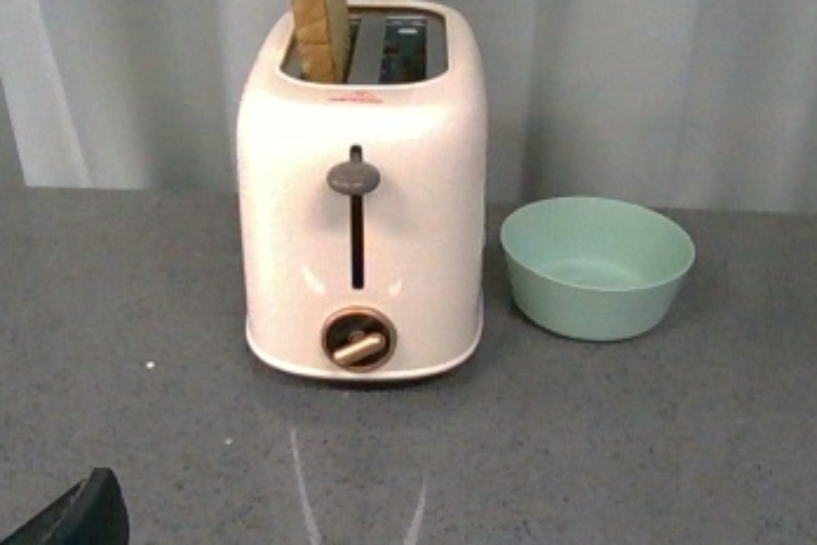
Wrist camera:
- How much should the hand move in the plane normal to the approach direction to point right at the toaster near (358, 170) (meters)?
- left 0.031 meters, then down 0.090 meters
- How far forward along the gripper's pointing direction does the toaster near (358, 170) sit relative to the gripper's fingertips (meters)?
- around 0.329 meters
